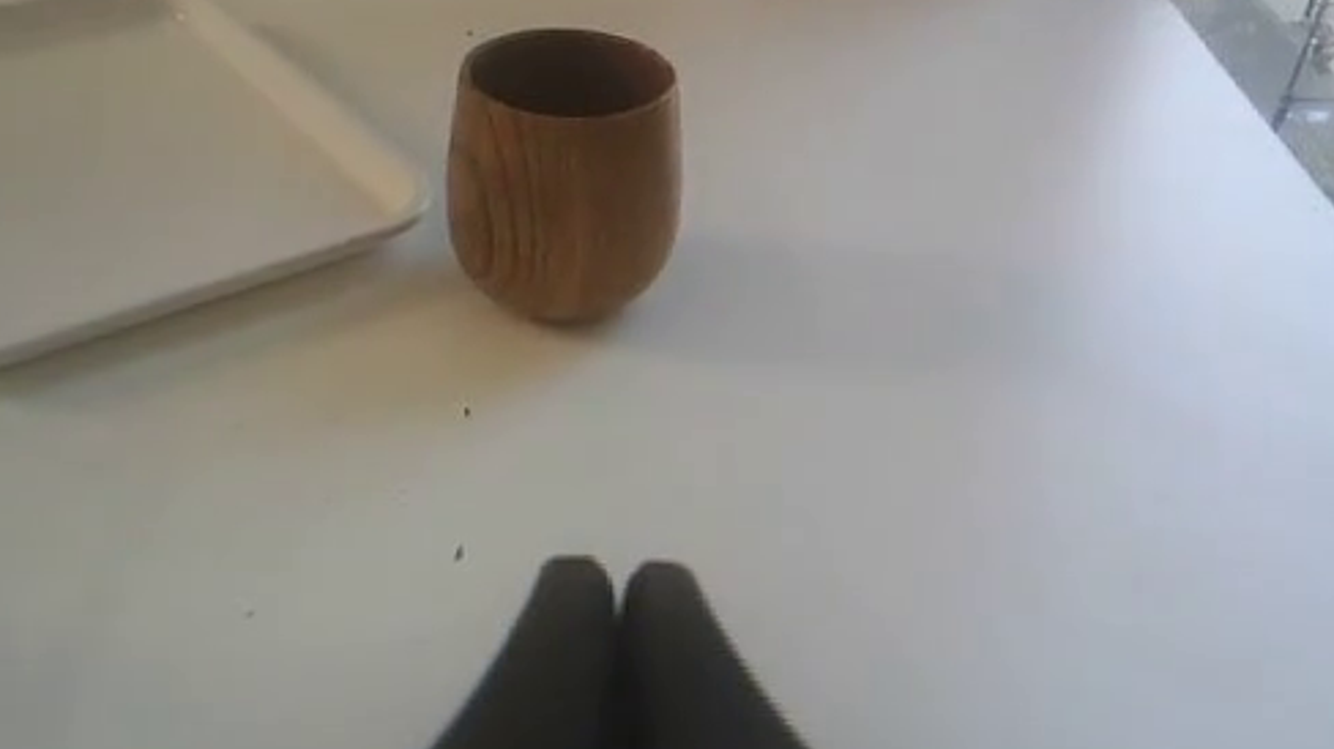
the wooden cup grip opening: 7 cm.
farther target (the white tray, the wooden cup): The white tray.
